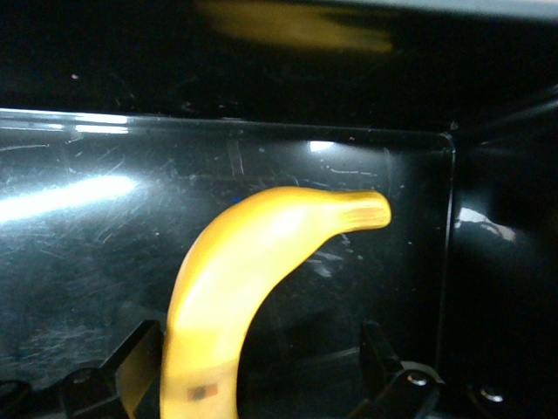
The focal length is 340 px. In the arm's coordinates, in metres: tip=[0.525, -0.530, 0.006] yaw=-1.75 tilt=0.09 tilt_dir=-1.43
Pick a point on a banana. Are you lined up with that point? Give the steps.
Banana: at (266, 235)
Where the gripper would land: (260, 334)
Gap right in the image ~ 0.003 m
Gap up in the image ~ 0.055 m
Image right, in the arm's axes = (cos(yaw), sin(yaw)) = (cos(-1.75), sin(-1.75)) = (-0.178, -0.984)
Image up, in the arm's axes = (-sin(yaw), cos(yaw)) = (0.984, -0.178)
Move = gap right * image right + gap up * image up = 0.003 * (-0.178, -0.984) + 0.055 * (0.984, -0.178) = (0.054, -0.013) m
Goal = tip + move = (0.525, -0.530) + (0.054, -0.013) = (0.579, -0.543) m
Distance to move = sqrt(0.054**2 + (-0.013)**2) = 0.056 m
Lined up (within 0.02 m)? 0.056 >= 0.02, so no
